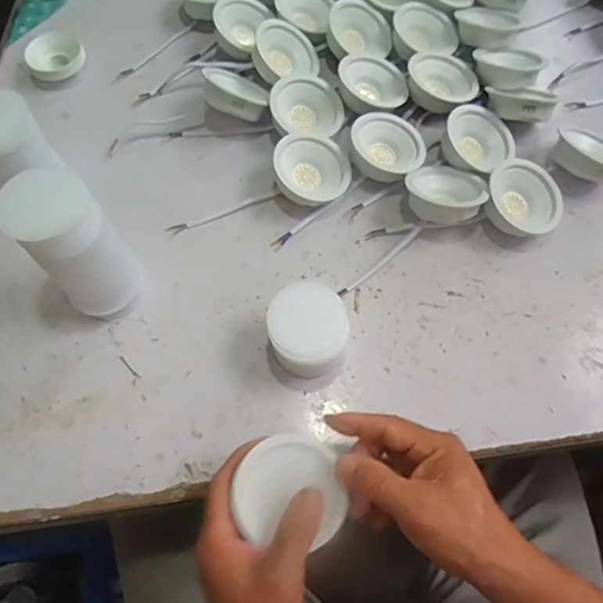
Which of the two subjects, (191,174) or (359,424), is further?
(191,174)

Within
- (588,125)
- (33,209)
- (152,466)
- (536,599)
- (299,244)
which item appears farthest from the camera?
(588,125)

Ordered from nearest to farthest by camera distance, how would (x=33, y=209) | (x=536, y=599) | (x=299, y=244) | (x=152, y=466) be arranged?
(x=536, y=599), (x=33, y=209), (x=152, y=466), (x=299, y=244)

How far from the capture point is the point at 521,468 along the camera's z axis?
22.04 inches

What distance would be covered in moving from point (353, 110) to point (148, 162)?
20.5 cm

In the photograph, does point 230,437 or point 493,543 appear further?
point 230,437

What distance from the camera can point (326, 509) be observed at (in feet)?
1.084

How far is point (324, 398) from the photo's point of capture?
425 mm

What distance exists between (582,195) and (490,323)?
0.535 ft

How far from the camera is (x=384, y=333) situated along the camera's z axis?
0.450 metres

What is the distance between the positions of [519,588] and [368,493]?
0.099m

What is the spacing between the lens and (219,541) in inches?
12.73

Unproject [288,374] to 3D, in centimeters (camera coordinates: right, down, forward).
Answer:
(-1.0, 5.9, 43.5)

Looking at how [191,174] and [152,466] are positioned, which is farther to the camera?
[191,174]

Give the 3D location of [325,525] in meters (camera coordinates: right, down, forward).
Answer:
(0.015, 0.137, 0.328)

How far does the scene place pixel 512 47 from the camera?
56.6 centimetres

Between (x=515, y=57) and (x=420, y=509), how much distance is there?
46.8cm

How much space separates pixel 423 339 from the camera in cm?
44.6

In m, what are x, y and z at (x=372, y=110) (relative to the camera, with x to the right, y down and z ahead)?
(0.068, -0.183, 0.516)

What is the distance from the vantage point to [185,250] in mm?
483

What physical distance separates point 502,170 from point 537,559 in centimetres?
31.2

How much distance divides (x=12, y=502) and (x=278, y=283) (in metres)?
0.266

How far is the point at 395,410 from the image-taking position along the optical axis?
0.422 m
